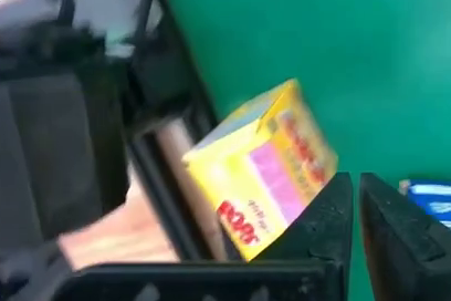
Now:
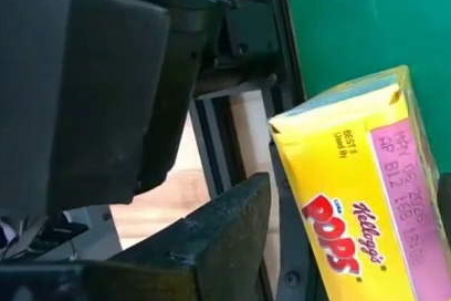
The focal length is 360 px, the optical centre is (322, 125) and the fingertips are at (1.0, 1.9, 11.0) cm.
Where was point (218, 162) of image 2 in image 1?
[157, 185]
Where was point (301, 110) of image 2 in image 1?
[205, 143]
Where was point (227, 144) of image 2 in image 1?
[161, 169]
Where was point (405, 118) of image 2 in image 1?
[270, 138]
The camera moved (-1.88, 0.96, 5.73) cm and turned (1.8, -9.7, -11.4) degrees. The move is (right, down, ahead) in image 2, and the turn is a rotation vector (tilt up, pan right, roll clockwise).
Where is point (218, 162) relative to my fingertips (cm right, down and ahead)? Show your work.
Same point in image 1: (157, 185)
Lens distortion: small
Without the rotation = (157, 185) rotated by (-1.8, 9.7, 11.4) degrees = (216, 166)
Parallax in y = 166 - 162 = 4 px, too small to triangulate
Depth by eye ≈ 23.0 cm
Right of the camera = (x - centre x) · depth / focal length = (218 - 322) · 23.0 / 360 = -6.6 cm
Down from the camera = (y - centre y) · depth / focal length = (162 - 125) · 23.0 / 360 = 2.4 cm
From the fingertips = (right, down, depth) - fingertips = (-6.6, 2.4, 23.0) - (1.0, 1.9, 11.0) = (-7.6, 0.5, 12.0) cm
Would the fingertips close on that exact spot? no
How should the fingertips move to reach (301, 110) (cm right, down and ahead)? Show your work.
Same point in image 1: (205, 143)
Lens distortion: small
Without the rotation = (205, 143) rotated by (-1.8, 9.7, 11.4) degrees = (267, 137)
Parallax in x = 267 - 301 = -34 px
Pixels from centre = 267 - 322 = -55 px
Depth = (focal length · move right - pixels from centre · move ahead) / parallax = (360 · (-1.88) - (-55) · 5.73) / (-34) = (-676.8 - (-315.15)) / (-34) = -361.65 / (-34) = 10.6 cm
Right of the camera = (x - centre x) · depth / focal length = (301 - 322) · 10.6 / 360 = -0.6 cm
Down from the camera = (y - centre y) · depth / focal length = (110 - 125) · 10.6 / 360 = -0.4 cm
From the fingertips = (right, down, depth) - fingertips = (-0.6, -0.4, 10.6) - (1.0, 1.9, 11.0) = (-1.6, -2.3, -0.4) cm
Would the fingertips close on that exact spot? no
